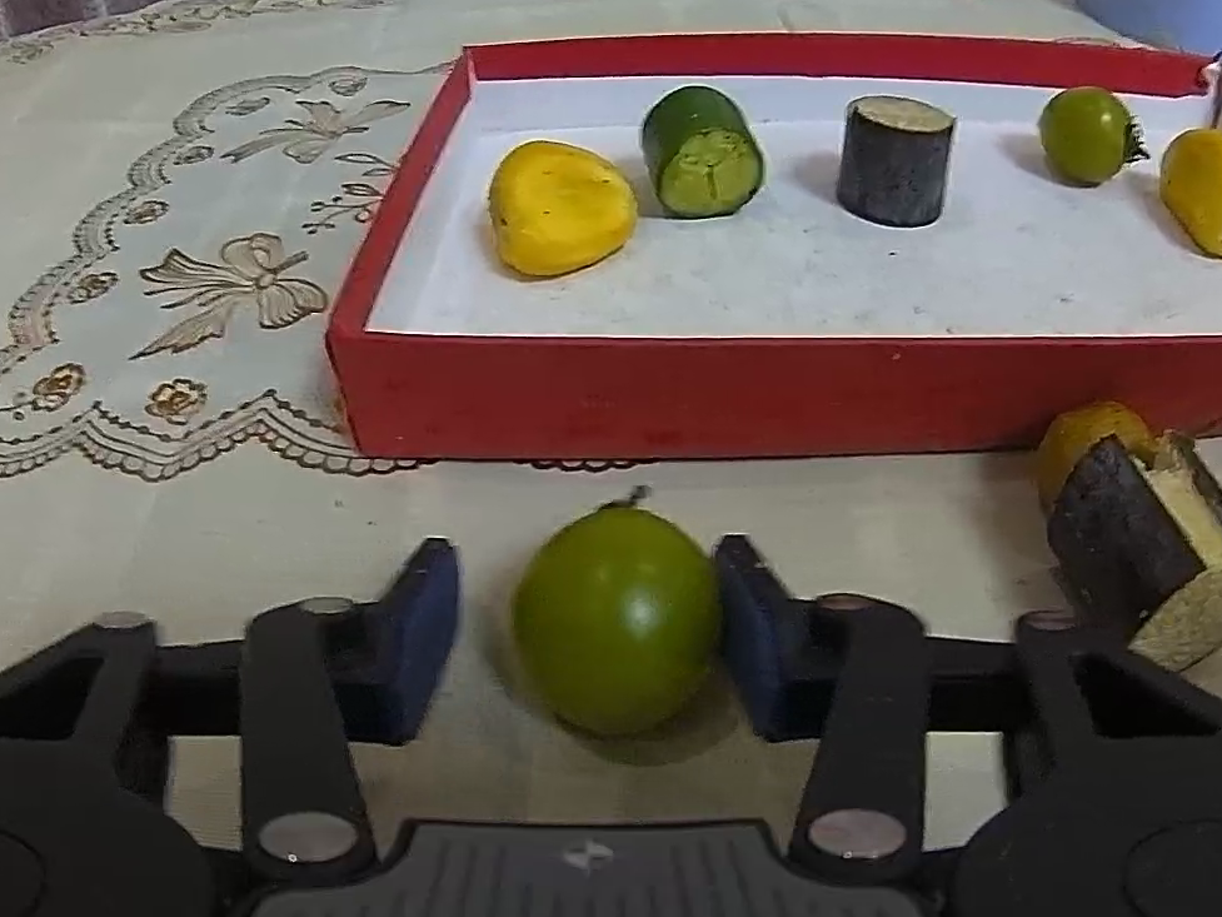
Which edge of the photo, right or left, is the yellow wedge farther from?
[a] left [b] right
[a]
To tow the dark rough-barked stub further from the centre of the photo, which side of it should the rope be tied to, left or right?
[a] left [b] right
[b]
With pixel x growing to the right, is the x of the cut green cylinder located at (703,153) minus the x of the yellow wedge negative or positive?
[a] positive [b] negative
[b]
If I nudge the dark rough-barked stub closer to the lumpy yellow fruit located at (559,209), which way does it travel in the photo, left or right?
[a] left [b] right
[a]
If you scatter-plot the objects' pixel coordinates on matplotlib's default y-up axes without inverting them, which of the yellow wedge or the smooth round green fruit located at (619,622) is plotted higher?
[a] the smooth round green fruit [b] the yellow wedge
[a]
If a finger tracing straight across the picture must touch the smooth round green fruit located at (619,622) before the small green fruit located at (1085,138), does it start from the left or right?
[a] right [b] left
[b]
